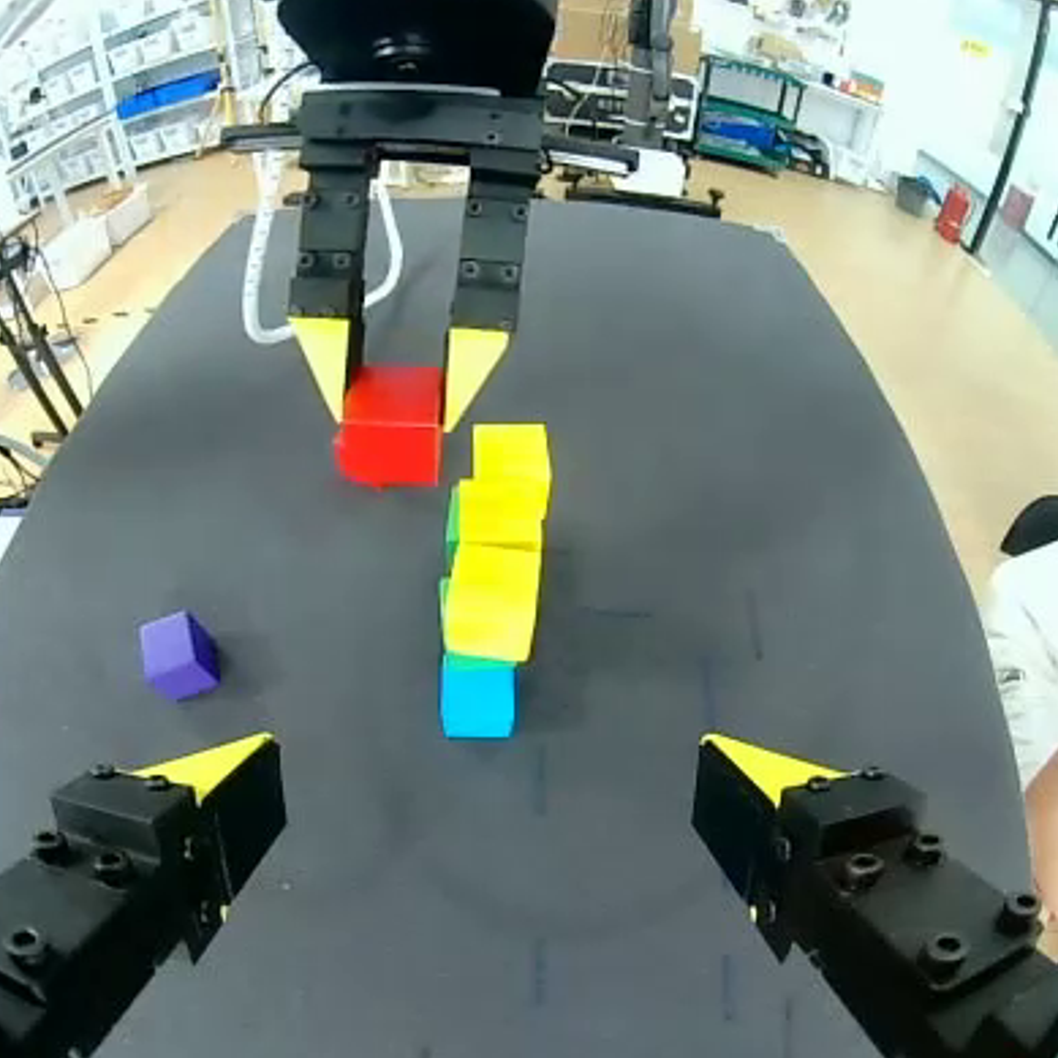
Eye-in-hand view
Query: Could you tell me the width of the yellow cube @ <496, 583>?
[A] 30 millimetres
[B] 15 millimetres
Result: A
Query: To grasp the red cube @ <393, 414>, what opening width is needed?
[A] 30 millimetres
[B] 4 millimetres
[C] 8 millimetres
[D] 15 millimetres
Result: A
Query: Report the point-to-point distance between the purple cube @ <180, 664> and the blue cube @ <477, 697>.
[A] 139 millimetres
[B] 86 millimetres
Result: A
